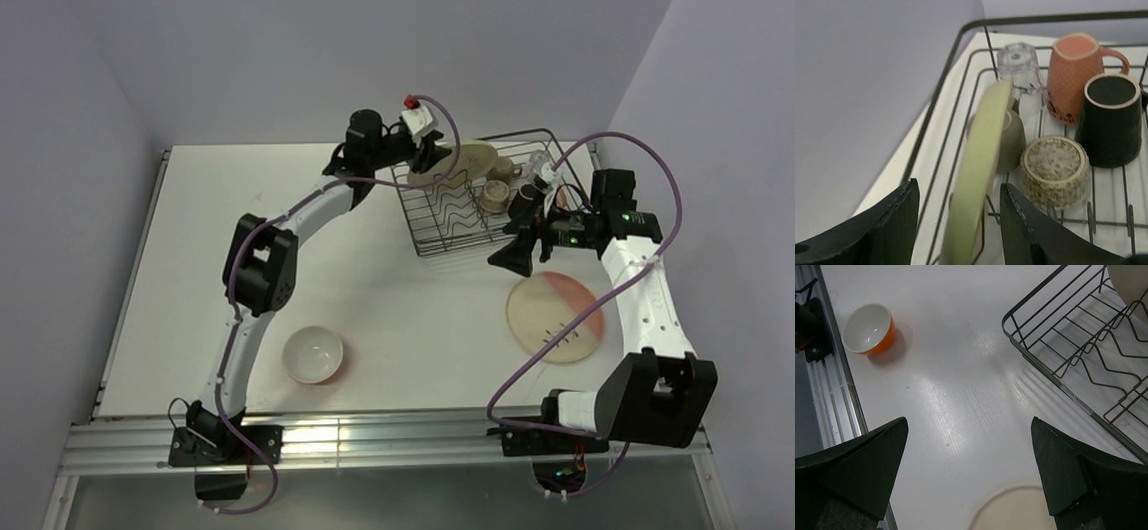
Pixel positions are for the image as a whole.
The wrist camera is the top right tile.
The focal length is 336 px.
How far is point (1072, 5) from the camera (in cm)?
53.8
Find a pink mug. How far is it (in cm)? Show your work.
Pixel: (1075, 71)
Opposite edges: (1048, 100), (1101, 46)
Size in pixels = √((1101 − 1048)² + (100 − 46)²) = 76 px
Actual size ≈ 8.2 cm
Distance = focal length × actual size / size in pixels = 336 × 8.2 / 76 = 36.3 cm
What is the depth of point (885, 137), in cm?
43.1
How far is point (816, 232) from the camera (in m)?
0.357
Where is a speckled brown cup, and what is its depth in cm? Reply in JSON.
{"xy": [1054, 169], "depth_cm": 31.9}
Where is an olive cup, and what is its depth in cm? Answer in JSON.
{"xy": [1013, 141], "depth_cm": 34.7}
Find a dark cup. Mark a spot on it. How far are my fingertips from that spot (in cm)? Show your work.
Where the fingertips would meet: pixel (958, 189), depth ≈ 14.9 cm
Dark cup: pixel (1112, 114), depth ≈ 30.5 cm
Forward = object depth − fingertip depth = 30.5 − 14.9 = 15.6 cm
Right of the fingertips ≈ 13.5 cm
Down from the fingertips ≈ -5.1 cm
Distance = √(forward² + right² + down²) = √(15.6² + 13.5² + (-5.1)²) = 21.3 cm
